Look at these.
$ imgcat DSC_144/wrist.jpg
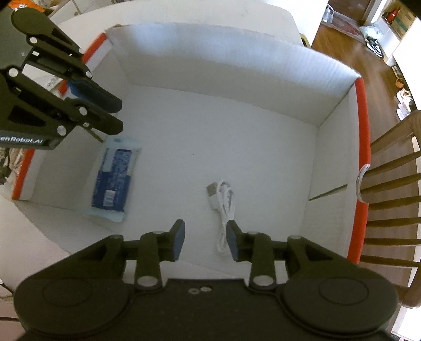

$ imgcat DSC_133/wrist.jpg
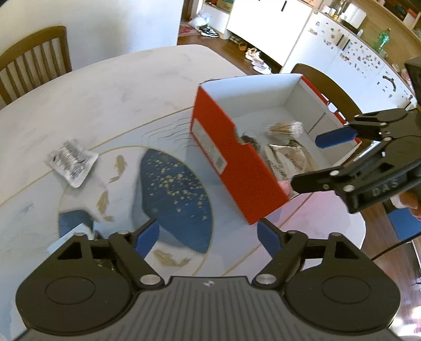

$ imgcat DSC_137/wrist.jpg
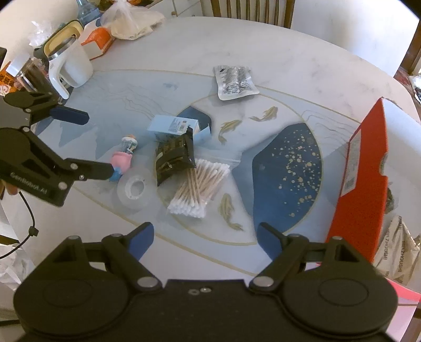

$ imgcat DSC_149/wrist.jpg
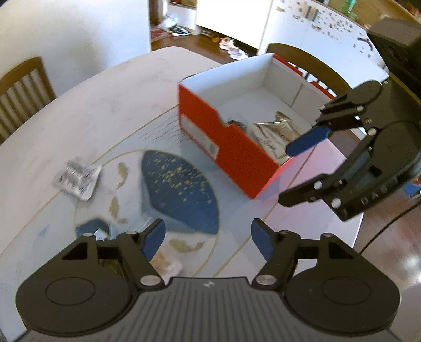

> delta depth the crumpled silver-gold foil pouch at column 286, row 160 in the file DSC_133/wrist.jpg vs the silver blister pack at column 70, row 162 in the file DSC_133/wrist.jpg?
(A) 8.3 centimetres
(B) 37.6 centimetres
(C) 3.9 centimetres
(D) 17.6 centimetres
(A) 8.3 centimetres
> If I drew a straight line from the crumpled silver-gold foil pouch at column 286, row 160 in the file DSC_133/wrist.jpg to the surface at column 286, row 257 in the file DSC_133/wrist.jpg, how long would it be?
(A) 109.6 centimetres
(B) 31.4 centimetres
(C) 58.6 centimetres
(B) 31.4 centimetres
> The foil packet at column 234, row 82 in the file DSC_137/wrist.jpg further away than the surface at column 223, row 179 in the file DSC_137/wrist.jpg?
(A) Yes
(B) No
(A) Yes
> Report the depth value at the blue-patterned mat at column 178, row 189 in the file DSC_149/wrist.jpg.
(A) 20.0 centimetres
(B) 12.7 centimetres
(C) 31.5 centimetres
(C) 31.5 centimetres
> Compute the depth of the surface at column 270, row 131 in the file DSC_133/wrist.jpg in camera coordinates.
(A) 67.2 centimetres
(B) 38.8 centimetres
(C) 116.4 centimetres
(B) 38.8 centimetres
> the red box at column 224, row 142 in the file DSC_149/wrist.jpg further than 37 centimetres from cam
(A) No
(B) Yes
(A) No
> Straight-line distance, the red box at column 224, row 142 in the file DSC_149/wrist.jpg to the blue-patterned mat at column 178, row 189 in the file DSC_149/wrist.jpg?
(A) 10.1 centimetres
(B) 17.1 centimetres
(A) 10.1 centimetres
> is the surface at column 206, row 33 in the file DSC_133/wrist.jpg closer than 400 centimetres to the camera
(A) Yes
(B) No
(A) Yes
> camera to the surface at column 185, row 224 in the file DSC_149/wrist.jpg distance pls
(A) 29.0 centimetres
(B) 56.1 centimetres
(A) 29.0 centimetres
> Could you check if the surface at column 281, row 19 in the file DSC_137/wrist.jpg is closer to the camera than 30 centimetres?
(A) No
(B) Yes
(A) No
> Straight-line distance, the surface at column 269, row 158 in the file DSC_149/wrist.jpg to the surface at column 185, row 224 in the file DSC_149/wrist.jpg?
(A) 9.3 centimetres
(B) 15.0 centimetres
(B) 15.0 centimetres
